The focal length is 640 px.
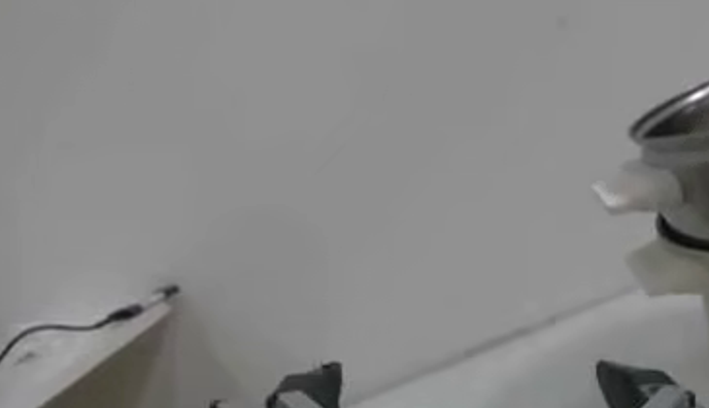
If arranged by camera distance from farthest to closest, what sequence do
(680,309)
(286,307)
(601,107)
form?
(286,307) > (601,107) > (680,309)

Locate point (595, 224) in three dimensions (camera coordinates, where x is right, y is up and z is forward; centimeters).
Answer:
(28.3, -2.4, 72.0)

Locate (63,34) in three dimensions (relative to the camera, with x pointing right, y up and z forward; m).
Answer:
(-0.325, 0.191, 0.770)

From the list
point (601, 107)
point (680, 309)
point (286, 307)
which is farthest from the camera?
point (286, 307)

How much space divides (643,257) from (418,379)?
1.282 ft

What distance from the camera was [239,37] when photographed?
2.440 feet

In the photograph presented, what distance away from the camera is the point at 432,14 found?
0.711m

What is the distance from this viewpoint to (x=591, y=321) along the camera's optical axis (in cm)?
69.0

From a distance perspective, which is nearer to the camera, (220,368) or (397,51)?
(397,51)

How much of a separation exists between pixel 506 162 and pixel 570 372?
24.7 centimetres

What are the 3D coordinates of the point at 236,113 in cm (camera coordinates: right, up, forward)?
(-13.2, 10.3, 75.6)

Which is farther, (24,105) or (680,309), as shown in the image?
(24,105)

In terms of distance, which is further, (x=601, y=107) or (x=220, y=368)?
(x=220, y=368)

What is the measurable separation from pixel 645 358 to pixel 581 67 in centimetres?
32.7

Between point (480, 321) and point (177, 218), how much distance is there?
38.0cm

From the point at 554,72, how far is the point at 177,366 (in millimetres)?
571

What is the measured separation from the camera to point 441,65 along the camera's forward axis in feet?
2.354

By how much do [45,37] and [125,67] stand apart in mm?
95

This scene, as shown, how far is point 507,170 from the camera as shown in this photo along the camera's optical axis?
2.376ft

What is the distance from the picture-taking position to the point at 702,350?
529 mm

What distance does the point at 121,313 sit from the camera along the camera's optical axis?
74.3 centimetres

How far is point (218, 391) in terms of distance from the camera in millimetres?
809

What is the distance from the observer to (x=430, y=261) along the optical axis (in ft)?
2.466
